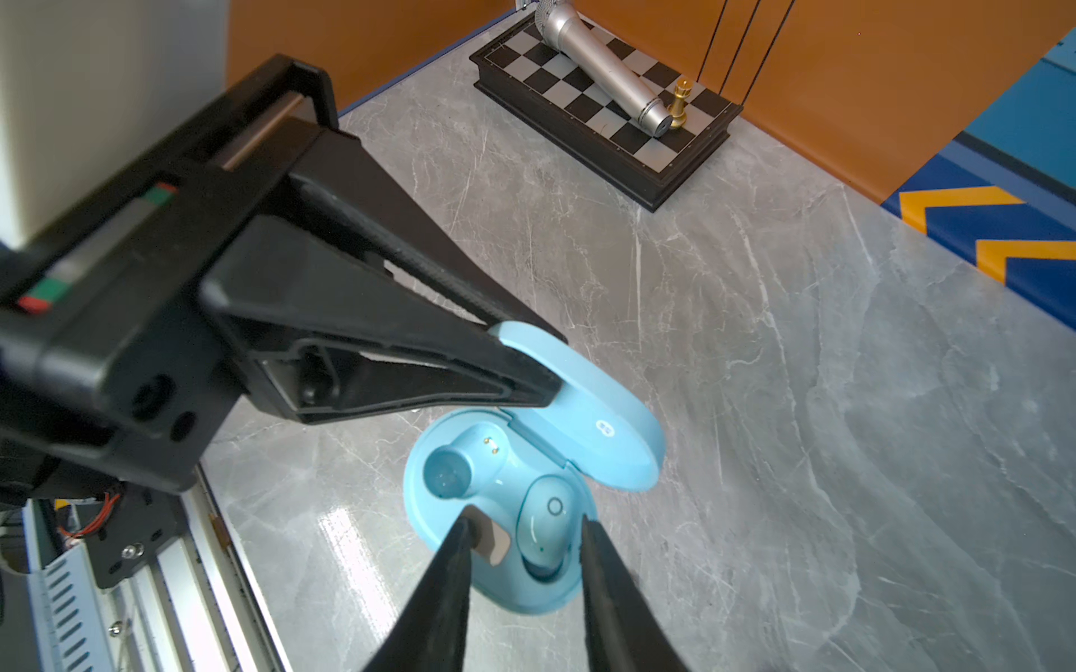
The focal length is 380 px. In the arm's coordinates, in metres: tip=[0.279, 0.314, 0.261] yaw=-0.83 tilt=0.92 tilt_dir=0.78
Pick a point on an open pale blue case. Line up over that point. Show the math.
Open pale blue case: at (506, 466)
Where the gripper would land: (529, 542)
Offset right in the picture ≈ -0.007 m
Offset up in the picture ≈ 0.017 m
Picture right, in the arm's axes = (cos(yaw), sin(yaw)) = (cos(-0.83), sin(-0.83)) = (0.675, -0.738)
Picture up, in the arm's axes = (-sin(yaw), cos(yaw)) = (0.738, 0.675)
Move = offset right × picture right + offset up × picture up = -0.007 × (0.675, -0.738) + 0.017 × (0.738, 0.675) = (0.008, 0.017) m
Target = tip + move = (0.279, 0.314) + (0.008, 0.017) = (0.287, 0.331) m
Length of the move = √(0.008² + 0.017²) = 0.019 m
Lined up already (within 0.02 m)? 0.019 < 0.02, so yes
